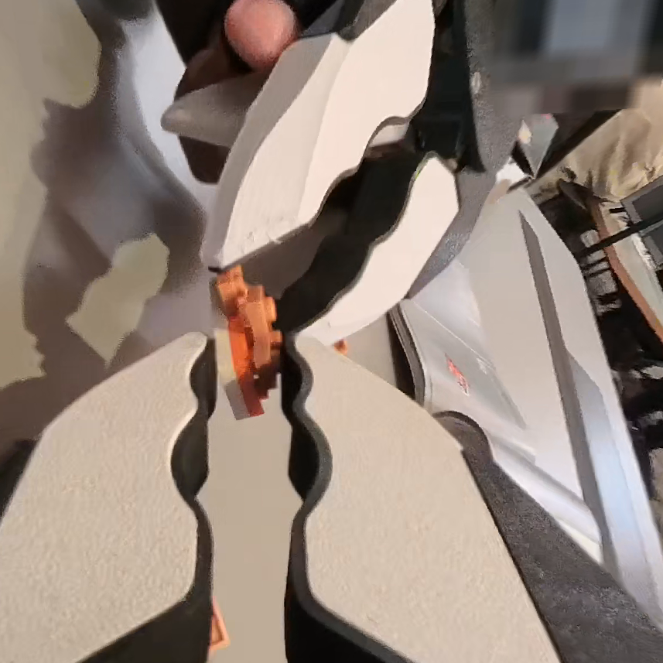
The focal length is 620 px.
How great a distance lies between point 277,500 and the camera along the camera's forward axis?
0.751ft

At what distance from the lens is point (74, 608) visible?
6.5cm

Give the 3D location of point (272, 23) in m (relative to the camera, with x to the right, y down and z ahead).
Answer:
(-0.016, -0.071, 0.152)

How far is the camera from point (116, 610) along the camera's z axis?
0.065 m

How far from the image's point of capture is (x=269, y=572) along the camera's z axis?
0.688 feet

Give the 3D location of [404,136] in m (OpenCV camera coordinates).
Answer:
(0.021, -0.060, 0.207)

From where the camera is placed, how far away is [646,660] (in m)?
0.069

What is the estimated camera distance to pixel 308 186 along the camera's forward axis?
13.8cm

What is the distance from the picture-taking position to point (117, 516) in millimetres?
77

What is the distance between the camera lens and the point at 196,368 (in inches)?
4.42

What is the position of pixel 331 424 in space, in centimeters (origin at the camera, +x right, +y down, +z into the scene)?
(-0.1, 1.5, 10.0)

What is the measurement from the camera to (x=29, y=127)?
0.208 metres
